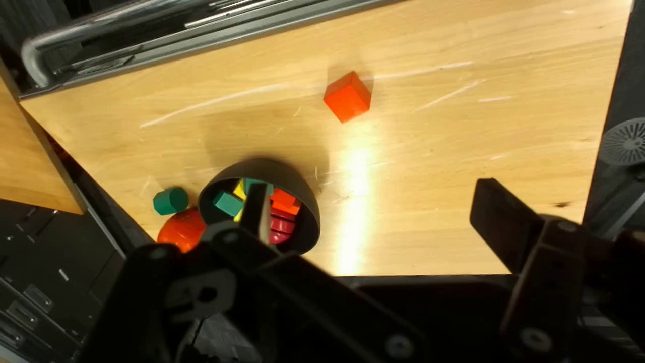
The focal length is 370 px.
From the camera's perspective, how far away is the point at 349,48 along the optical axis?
383 millimetres

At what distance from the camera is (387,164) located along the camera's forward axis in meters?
0.47

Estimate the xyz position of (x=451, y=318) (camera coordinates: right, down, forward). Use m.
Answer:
(0.028, 0.030, 0.081)

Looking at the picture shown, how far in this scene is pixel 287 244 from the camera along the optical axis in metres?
0.55

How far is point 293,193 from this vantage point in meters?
0.47

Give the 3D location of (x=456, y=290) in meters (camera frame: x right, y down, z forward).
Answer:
(0.032, 0.026, 0.090)

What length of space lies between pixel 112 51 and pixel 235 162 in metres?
0.22

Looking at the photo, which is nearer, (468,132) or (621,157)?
(468,132)

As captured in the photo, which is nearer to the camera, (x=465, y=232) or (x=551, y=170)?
(x=551, y=170)

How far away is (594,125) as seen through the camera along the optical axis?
0.38 metres

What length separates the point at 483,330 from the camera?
78 mm

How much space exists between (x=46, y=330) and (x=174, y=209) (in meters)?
1.63

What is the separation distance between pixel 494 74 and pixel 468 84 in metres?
0.03

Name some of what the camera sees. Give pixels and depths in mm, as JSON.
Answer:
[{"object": "black bowl", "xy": [293, 180], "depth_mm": 486}, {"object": "green block", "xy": [171, 200], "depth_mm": 574}, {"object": "tabletop", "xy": [454, 131], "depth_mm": 421}, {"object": "apple", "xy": [181, 228], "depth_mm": 592}, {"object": "red-orange block", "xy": [347, 98], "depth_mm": 389}]

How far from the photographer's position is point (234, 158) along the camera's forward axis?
1.726ft

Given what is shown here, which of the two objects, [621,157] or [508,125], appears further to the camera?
[621,157]

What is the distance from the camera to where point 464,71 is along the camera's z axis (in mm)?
372

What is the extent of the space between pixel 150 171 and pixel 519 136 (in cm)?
52.2
